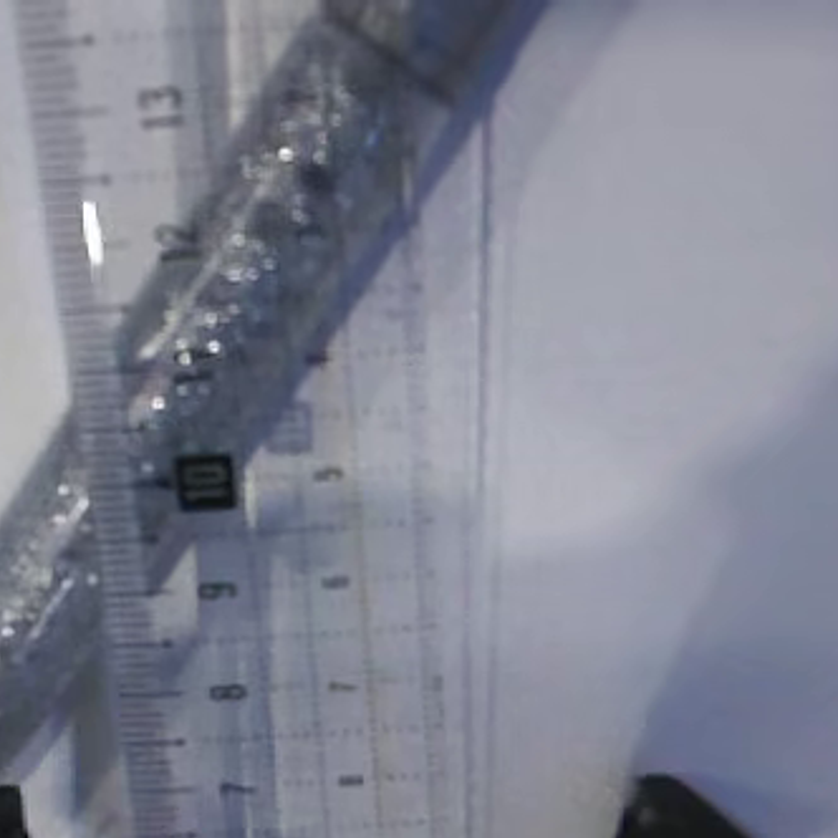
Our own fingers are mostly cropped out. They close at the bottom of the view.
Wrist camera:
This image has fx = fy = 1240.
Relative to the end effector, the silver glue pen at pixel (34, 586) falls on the left.
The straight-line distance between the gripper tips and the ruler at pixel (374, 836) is 0.7 centimetres.
